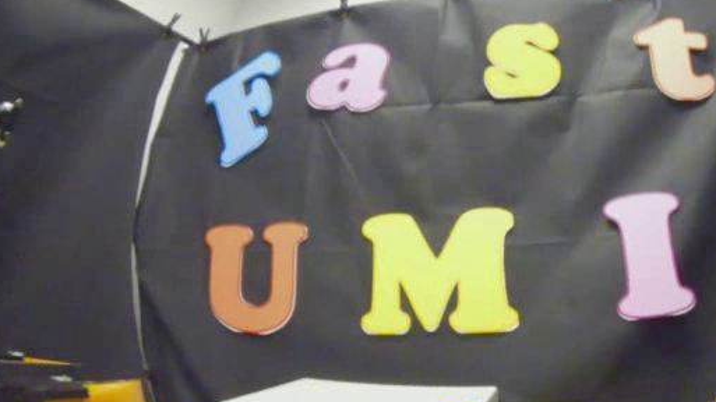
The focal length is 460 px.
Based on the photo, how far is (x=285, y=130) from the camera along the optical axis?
1.23m

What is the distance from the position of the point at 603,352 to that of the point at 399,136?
728 millimetres

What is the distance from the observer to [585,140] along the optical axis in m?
0.90

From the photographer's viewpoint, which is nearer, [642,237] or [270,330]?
[642,237]

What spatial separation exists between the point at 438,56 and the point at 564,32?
13.28 inches

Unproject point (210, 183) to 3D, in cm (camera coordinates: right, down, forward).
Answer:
(-43.6, -6.0, 123.3)

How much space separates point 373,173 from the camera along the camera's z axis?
1099 millimetres

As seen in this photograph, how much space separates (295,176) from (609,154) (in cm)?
77.4

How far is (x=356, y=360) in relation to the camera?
97.0 centimetres

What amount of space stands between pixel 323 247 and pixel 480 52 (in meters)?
0.68

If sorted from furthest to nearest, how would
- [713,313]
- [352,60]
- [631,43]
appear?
[352,60], [631,43], [713,313]

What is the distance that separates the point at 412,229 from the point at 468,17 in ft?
2.22

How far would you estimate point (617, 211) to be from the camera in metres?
0.81

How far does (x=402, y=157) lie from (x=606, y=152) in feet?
1.56

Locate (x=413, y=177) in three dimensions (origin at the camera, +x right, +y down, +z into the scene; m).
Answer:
(0.130, -0.060, 1.050)

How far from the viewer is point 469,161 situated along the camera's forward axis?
101.0 centimetres

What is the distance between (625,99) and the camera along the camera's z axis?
870mm

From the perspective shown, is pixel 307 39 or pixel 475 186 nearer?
pixel 475 186

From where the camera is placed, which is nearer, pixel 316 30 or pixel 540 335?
pixel 540 335

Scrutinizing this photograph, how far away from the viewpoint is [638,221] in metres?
0.78

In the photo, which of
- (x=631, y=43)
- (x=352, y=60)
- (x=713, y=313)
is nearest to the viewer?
(x=713, y=313)

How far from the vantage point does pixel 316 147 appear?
118.3cm

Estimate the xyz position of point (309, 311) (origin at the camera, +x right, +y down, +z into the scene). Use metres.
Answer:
(-0.131, 0.284, 1.047)
